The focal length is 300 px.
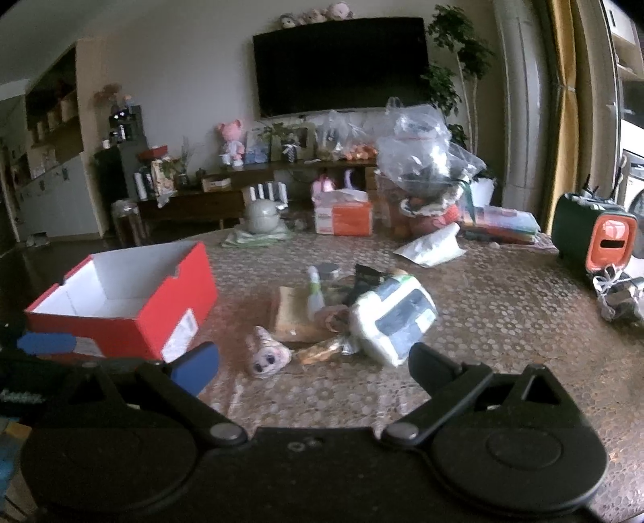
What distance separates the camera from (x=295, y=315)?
0.382 m

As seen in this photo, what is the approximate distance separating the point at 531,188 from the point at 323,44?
1.608 metres

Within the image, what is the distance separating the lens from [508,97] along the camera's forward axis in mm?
1260

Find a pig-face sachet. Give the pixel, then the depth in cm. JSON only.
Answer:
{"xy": [268, 354], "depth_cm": 32.7}

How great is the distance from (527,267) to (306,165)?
1.555 m

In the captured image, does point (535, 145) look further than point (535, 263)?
Yes

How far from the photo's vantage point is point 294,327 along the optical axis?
0.360 meters

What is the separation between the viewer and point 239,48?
1.749 metres

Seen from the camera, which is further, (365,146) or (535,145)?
(365,146)

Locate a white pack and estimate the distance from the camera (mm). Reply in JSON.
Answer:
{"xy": [393, 322], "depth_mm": 339}

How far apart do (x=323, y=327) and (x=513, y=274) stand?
0.390 m

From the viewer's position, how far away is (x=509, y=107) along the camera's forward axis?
128.0cm

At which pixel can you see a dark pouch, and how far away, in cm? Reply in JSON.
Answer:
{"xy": [368, 278], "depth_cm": 40.2}

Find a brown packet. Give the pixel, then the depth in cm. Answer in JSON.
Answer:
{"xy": [294, 316], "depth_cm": 38.0}

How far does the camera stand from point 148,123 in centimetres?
221.9

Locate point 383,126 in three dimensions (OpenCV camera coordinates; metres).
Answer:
(0.150, -0.327, 0.592)

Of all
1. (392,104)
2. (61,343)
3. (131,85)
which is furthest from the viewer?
(131,85)

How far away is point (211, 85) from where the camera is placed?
6.376ft

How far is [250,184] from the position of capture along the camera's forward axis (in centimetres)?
208.2

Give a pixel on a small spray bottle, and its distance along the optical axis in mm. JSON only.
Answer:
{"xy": [314, 292], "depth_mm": 409}

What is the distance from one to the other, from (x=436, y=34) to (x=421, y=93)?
1.435 feet

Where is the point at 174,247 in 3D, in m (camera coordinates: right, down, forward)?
(-0.236, -0.046, 0.465)
